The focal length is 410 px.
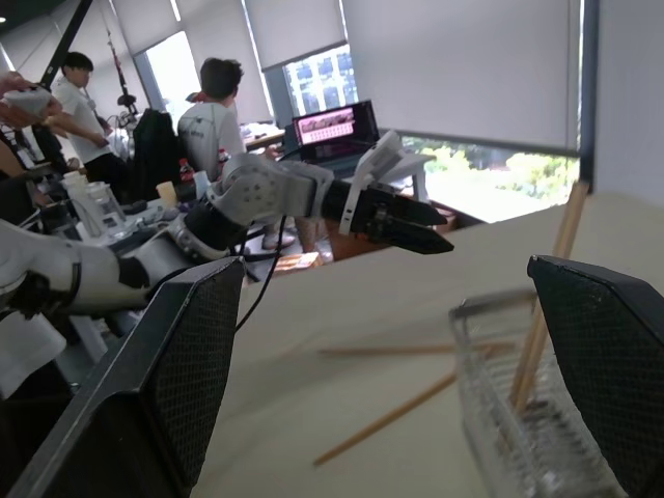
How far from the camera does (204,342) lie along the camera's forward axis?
0.07 m

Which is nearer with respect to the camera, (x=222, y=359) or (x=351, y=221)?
(x=222, y=359)

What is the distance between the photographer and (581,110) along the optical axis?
3.205 ft

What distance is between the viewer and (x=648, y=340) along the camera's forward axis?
65 mm

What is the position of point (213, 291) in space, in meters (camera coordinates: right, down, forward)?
(-0.022, 0.008, 0.081)

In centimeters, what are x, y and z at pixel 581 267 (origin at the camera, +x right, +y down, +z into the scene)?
(5.3, 0.4, 8.5)

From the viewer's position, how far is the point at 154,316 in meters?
0.07

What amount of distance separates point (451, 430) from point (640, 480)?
350mm

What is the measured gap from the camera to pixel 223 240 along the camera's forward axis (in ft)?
1.50

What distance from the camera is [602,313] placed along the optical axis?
0.243 ft

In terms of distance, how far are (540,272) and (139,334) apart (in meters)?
0.09

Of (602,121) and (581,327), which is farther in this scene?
(602,121)

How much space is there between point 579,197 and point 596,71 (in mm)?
840

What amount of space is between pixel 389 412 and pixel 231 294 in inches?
14.75

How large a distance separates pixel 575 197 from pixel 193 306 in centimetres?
31.7

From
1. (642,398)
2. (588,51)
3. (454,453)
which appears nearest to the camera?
(642,398)

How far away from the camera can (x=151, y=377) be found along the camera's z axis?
5.8 cm

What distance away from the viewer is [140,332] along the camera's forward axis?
0.210 feet

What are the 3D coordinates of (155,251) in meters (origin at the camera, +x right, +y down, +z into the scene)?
(-0.187, 0.003, 0.444)

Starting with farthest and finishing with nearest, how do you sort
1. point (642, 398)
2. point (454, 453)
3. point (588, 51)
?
point (588, 51) → point (454, 453) → point (642, 398)

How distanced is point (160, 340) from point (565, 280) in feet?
0.26

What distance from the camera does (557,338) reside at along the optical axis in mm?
91

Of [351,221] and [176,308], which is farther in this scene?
[351,221]
